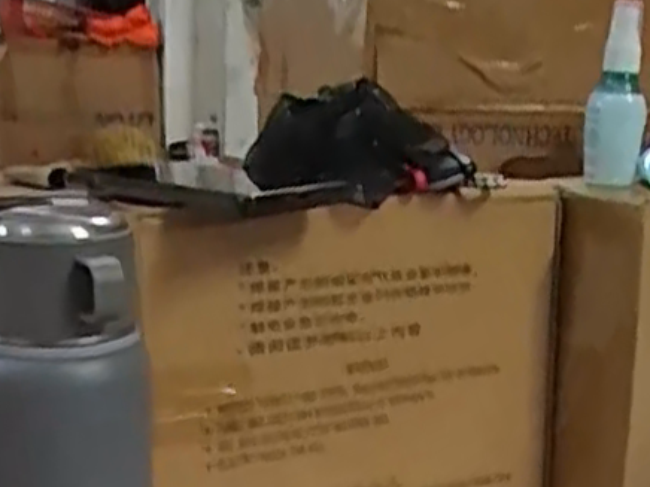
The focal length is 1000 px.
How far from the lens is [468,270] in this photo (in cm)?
63.3

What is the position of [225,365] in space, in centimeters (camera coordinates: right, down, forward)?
(-5.7, 7.0, 57.7)

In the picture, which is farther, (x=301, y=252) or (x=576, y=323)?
(x=576, y=323)

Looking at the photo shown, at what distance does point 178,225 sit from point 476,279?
0.198m

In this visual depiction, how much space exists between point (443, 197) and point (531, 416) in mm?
169

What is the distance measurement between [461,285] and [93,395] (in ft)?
0.842

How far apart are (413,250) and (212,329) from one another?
132 millimetres

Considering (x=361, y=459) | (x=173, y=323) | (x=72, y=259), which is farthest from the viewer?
(x=361, y=459)

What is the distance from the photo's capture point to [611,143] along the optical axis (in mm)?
671

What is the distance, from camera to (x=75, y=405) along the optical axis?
47.0cm

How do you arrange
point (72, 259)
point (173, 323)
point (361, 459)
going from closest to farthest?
point (72, 259) → point (173, 323) → point (361, 459)

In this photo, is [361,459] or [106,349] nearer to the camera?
[106,349]

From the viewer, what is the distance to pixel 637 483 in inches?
24.59

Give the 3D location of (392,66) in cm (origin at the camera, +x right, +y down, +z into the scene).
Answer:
(5.4, -14.0, 79.7)

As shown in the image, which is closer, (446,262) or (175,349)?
(175,349)

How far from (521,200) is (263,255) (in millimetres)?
176

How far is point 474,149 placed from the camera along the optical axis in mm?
863

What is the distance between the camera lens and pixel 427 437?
639mm

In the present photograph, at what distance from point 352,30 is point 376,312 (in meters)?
0.389

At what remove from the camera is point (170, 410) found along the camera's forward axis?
0.568m

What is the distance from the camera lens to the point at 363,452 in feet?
2.039

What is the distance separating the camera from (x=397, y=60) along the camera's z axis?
785mm

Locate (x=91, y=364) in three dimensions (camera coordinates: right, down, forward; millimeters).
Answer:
(-105, 55, 457)
